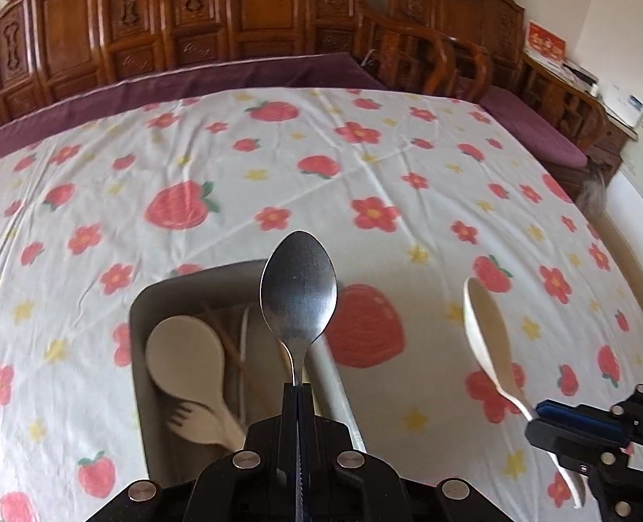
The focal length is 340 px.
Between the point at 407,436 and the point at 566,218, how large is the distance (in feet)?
1.508

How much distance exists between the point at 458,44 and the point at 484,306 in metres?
0.892

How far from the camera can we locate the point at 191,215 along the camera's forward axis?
33.1 cm

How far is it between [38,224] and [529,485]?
59.5 cm

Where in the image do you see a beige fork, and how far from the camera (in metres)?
(200, 422), 0.185 metres

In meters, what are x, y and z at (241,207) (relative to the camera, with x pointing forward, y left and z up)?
(0.344, 0.083, 0.058)

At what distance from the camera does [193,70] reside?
2.960 feet

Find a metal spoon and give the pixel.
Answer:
(299, 289)

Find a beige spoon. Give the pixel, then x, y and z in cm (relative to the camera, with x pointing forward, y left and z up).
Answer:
[185,357], at (20.9, 9.4, -6.4)

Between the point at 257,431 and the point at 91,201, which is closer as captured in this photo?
the point at 257,431

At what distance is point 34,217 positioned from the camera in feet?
1.032

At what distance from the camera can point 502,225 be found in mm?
390

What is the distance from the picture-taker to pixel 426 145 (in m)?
0.485

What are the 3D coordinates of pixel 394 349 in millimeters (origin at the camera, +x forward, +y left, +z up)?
(262, -61, -71)

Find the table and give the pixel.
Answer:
(216, 171)

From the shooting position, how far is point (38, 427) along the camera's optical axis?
172mm

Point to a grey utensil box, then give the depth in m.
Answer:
[151, 300], 0.213 m

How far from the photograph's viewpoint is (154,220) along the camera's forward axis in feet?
1.057

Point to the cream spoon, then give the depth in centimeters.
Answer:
(487, 327), 14.7 centimeters

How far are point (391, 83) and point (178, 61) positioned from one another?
71.3cm

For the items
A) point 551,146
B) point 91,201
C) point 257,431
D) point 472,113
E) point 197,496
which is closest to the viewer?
point 197,496

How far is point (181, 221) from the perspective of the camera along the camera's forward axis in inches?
12.74

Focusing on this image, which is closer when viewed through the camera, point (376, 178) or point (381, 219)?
point (381, 219)
